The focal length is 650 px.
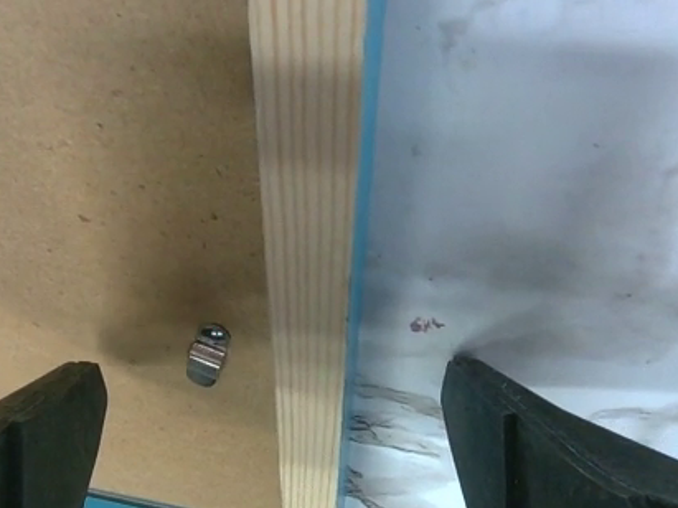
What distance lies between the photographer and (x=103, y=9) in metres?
0.101

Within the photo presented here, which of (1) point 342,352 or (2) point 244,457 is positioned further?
(2) point 244,457

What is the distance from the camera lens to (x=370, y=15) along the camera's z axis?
0.081 meters

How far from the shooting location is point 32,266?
0.145m

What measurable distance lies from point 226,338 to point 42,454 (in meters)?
0.050

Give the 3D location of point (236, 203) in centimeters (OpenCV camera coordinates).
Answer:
(-1.9, -0.9, 12.2)

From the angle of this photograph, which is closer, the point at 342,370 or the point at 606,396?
the point at 342,370

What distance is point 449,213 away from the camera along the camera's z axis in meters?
0.121

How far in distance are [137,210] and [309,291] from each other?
4.2cm

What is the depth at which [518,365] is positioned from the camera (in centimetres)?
14.6

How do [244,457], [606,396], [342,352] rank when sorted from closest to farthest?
[342,352] < [606,396] < [244,457]

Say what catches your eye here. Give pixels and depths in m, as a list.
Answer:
- clip (207, 355): 0.150 m

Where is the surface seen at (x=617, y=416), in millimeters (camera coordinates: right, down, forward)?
(65, 38, 152)

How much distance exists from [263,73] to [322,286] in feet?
0.124

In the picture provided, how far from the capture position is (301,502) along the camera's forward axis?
167 millimetres

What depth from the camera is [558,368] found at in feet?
0.474

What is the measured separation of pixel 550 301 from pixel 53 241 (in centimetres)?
10.5

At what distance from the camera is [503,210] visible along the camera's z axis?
0.119 metres
